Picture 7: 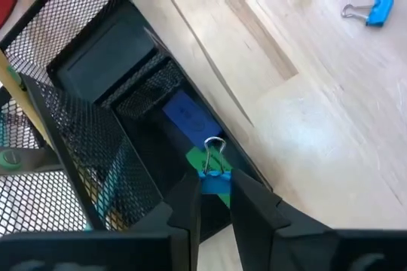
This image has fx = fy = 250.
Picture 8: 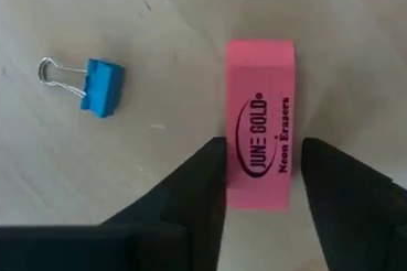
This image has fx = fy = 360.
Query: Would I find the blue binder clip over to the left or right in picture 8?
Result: left
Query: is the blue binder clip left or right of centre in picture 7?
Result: right
